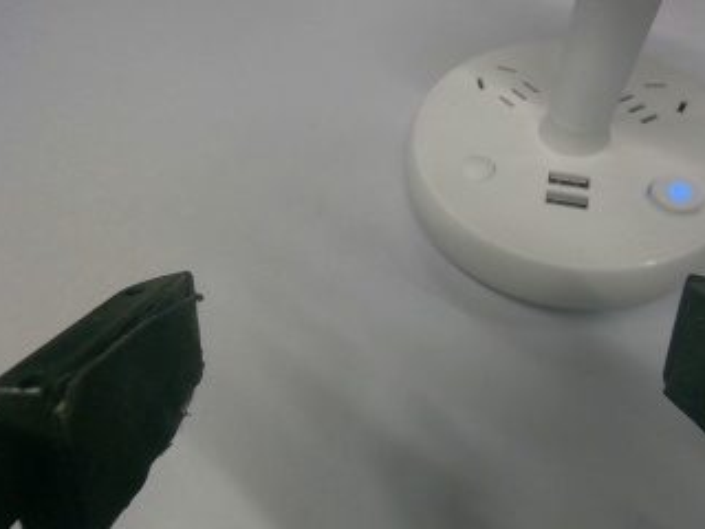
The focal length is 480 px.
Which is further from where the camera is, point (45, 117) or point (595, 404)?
point (45, 117)

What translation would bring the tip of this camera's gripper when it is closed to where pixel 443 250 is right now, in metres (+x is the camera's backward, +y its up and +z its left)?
(-0.056, 0.011, -0.016)

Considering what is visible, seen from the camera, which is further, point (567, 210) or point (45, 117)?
point (45, 117)

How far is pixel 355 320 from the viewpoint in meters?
0.17

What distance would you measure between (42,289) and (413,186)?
14.9 cm

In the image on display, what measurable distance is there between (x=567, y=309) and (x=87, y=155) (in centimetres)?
22.3

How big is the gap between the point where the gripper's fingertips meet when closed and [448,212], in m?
0.05

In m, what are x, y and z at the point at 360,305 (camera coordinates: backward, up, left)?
(-0.172, -0.015, -0.003)

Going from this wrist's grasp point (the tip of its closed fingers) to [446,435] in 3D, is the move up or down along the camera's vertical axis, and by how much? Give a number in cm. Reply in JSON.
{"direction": "down", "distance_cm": 4.5}

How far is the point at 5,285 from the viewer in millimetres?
198

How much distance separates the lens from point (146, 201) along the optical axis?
213mm

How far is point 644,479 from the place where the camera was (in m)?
0.13

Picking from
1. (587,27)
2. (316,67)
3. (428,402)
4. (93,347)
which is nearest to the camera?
(93,347)

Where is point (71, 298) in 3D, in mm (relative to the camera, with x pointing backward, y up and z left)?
(-190, -13, 107)

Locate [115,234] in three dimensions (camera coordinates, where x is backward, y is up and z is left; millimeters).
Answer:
(-205, 12, 98)

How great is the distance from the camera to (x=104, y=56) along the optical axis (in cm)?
27.8

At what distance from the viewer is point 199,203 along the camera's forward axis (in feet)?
0.68

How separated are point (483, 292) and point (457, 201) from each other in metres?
0.04

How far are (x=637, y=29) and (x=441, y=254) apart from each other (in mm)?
92

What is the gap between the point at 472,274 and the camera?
16.4 centimetres

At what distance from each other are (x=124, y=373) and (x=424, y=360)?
0.11 metres

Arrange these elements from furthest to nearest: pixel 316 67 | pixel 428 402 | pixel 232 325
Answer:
pixel 316 67 → pixel 232 325 → pixel 428 402

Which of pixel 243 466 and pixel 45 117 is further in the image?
pixel 45 117

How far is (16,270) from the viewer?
0.660 ft

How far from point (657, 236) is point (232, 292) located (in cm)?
14.4

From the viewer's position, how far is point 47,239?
0.21 m

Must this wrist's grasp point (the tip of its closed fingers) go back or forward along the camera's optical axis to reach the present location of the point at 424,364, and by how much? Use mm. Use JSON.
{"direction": "forward", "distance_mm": 45}
